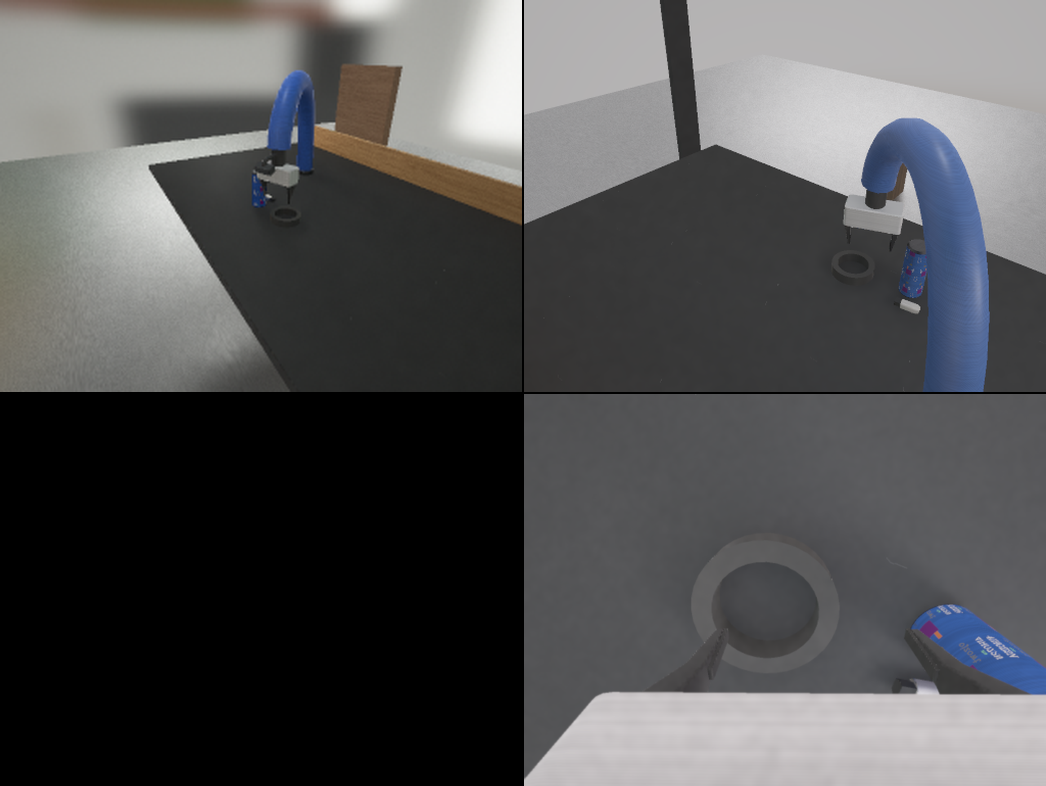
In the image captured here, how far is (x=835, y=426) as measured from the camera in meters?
0.168

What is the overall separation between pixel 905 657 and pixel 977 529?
11.3cm

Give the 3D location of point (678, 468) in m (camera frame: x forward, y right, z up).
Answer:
(0.179, -0.070, 0.080)

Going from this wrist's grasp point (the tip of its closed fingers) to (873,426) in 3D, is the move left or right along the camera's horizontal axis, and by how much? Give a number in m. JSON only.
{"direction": "right", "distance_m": 0.038}

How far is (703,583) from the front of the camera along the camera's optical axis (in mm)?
184

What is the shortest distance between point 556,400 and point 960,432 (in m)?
0.247

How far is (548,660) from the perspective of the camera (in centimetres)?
24.1

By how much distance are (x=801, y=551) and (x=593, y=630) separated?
7.43 inches

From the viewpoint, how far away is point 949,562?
0.656 ft

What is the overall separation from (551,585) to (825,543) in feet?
0.702

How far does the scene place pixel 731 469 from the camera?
17.8 cm

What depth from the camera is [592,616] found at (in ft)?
0.731

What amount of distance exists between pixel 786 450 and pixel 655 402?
83 mm

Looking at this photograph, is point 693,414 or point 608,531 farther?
point 608,531

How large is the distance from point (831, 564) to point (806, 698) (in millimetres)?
149

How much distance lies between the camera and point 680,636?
0.229m

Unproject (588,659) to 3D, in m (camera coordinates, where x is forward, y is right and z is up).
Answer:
(0.239, -0.173, -0.061)

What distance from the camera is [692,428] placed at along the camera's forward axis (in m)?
0.170

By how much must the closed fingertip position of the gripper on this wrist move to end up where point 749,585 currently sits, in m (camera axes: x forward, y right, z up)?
(0.068, -0.044, 0.026)

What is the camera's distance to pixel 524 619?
22.5 cm

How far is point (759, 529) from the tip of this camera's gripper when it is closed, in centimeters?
9.0

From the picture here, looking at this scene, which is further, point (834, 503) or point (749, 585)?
point (749, 585)

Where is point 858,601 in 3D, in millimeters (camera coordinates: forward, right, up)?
(213, 58, -9)
